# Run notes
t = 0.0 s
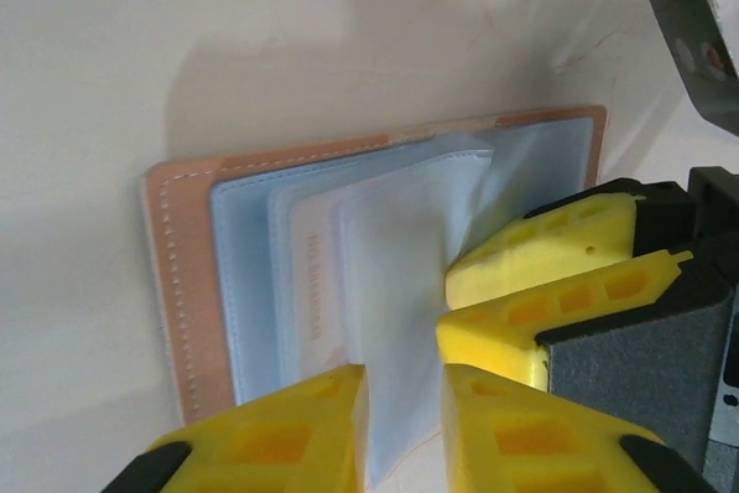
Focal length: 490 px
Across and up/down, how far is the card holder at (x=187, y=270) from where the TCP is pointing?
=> Just 0.048 meters left and 0.013 meters up.
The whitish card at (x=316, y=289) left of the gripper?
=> Yes.
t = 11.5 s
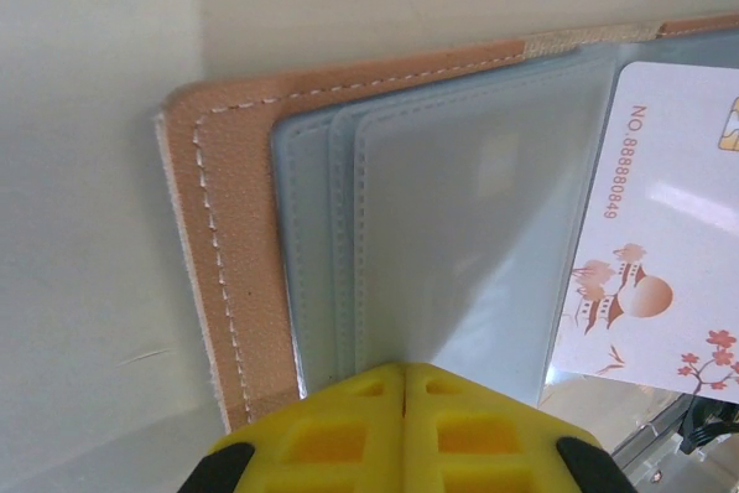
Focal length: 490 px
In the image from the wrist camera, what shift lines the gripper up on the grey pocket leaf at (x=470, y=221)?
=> You'd go 0.012 meters right and 0.032 meters up.
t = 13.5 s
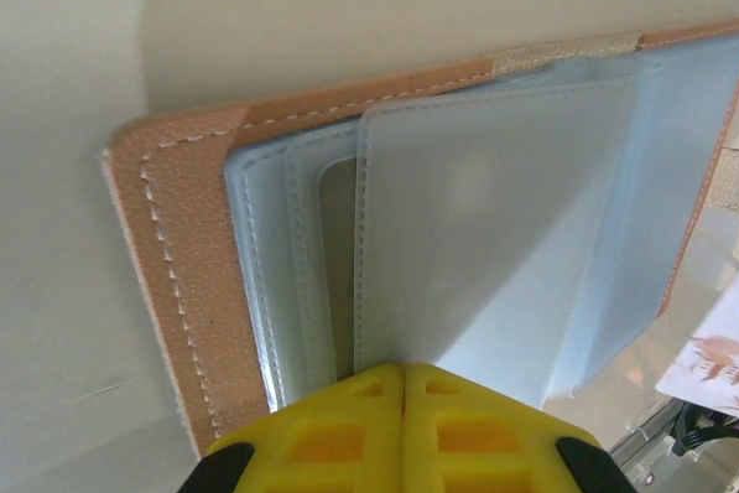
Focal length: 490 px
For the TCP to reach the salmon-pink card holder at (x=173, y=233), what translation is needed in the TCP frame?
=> To get to the salmon-pink card holder at (x=173, y=233): 0.029 meters left, 0.043 meters up and 0.016 meters back.
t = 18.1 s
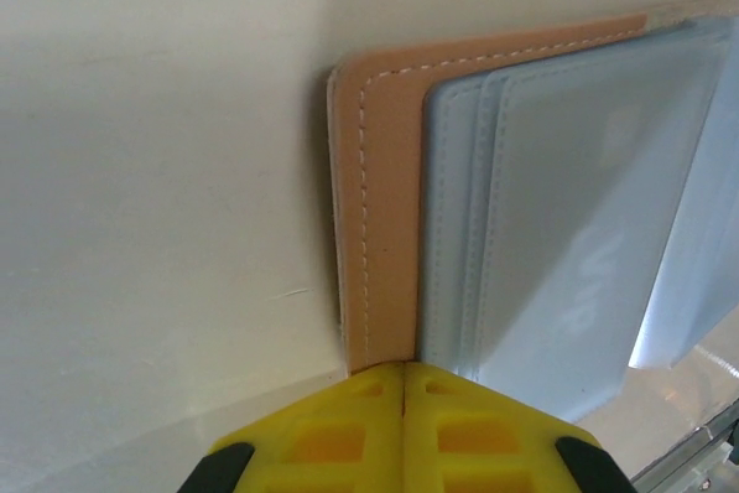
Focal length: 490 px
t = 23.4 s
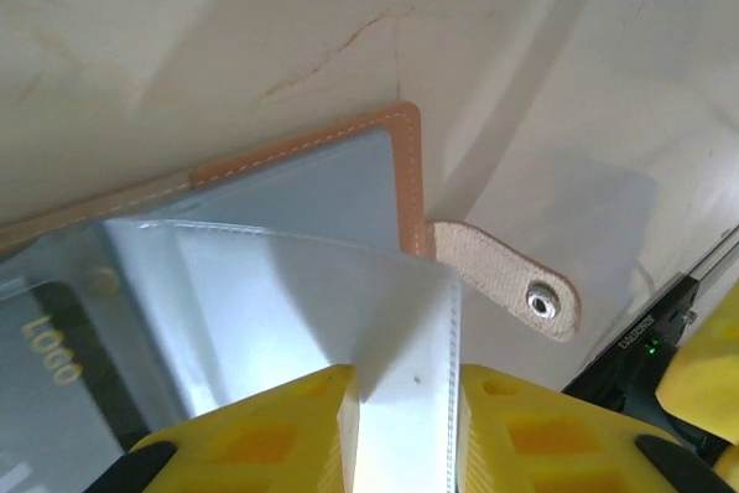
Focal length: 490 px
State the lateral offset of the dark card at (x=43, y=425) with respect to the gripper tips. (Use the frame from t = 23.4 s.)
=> 0.063 meters left, approximately.
